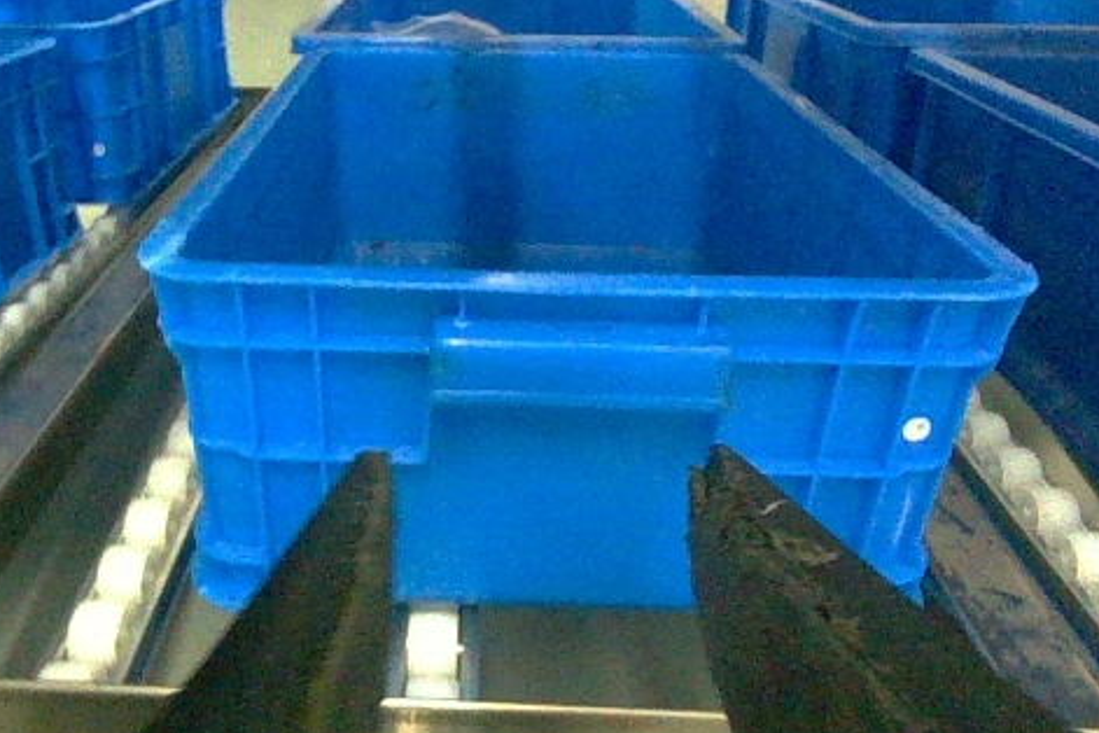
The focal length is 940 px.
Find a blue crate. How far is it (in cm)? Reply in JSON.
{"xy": [719, 239], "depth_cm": 69.3}
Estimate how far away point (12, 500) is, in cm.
46.2
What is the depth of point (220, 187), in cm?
41.5
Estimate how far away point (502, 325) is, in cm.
32.5
